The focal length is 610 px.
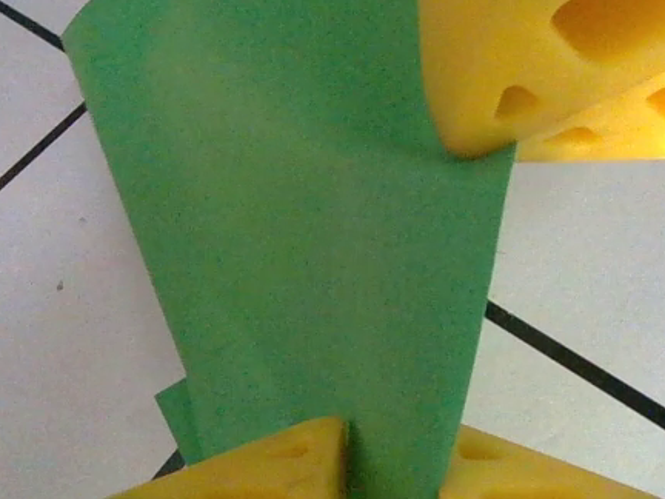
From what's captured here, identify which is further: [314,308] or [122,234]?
[122,234]

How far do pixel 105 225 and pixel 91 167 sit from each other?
0.022m

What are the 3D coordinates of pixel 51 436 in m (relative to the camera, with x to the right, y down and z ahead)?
(-0.063, 0.042, 0.142)

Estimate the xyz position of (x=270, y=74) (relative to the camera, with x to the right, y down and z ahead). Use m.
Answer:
(-0.013, -0.037, 0.129)

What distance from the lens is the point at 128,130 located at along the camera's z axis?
0.168 m

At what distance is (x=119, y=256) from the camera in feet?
0.528

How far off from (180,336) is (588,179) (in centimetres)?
10.3

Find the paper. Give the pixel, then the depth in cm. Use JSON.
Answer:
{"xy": [285, 164], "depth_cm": 12.3}

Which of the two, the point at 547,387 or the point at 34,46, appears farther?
the point at 34,46

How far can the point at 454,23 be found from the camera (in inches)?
2.48

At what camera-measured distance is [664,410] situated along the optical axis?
0.116 m

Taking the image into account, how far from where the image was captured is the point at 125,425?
13.9cm

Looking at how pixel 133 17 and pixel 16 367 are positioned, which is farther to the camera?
pixel 133 17

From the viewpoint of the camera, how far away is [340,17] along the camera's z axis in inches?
4.91

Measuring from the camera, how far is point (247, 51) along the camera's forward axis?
0.134m

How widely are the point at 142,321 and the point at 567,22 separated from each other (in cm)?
12.3

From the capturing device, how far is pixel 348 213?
0.110m
